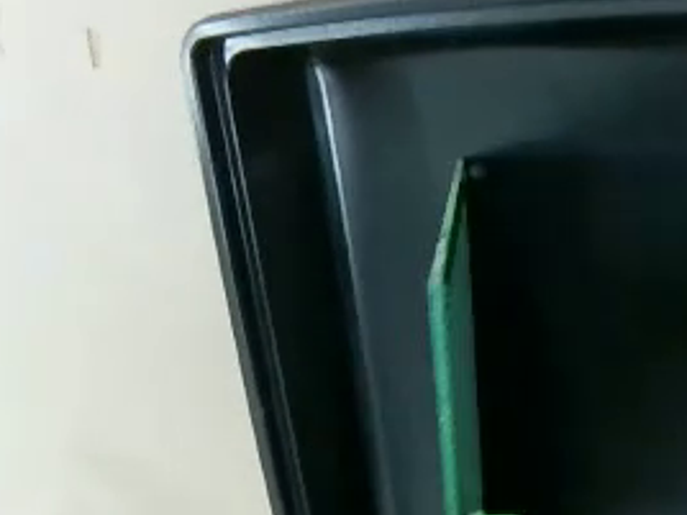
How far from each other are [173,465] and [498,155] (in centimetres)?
17.8

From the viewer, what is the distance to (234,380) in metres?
0.28

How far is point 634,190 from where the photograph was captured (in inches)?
6.89

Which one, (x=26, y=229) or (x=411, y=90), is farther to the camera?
(x=26, y=229)

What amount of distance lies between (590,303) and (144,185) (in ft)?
0.47

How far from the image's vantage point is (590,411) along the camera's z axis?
19.7cm

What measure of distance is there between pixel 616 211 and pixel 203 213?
0.12m

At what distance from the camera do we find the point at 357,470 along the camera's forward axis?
239 mm

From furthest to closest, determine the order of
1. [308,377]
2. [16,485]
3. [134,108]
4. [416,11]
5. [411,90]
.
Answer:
[16,485], [134,108], [308,377], [411,90], [416,11]

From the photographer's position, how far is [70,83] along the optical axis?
282 millimetres

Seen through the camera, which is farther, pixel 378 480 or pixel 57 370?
pixel 57 370

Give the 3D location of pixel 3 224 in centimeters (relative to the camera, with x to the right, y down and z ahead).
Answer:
(-12.8, -1.4, 33.6)

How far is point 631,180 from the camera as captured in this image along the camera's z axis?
175 millimetres

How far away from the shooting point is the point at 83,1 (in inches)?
10.52

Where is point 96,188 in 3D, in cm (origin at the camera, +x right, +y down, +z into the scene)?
(-7.9, -2.3, 29.0)

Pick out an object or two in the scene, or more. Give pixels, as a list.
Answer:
- thin green BCB (447,354)

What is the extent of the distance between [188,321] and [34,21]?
0.11m

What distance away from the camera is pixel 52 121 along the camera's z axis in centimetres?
29.5
